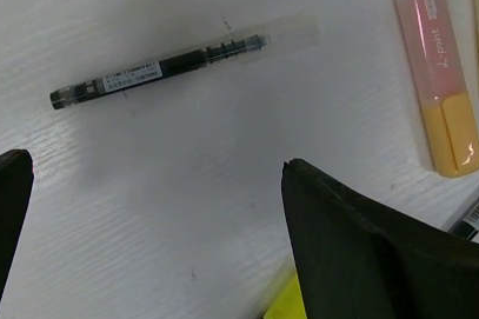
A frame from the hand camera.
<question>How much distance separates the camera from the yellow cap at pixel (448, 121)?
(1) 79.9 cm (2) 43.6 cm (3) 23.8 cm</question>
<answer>3</answer>
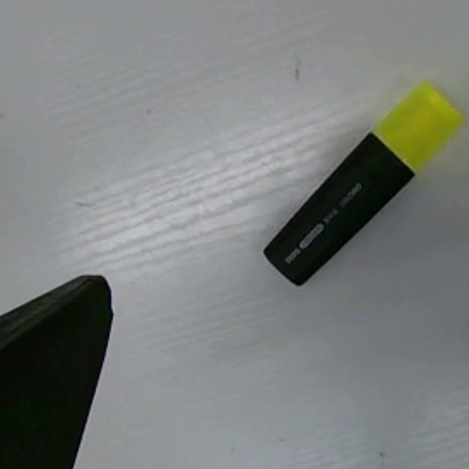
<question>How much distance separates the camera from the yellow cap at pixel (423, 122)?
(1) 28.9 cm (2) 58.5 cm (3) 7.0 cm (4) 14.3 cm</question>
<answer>1</answer>
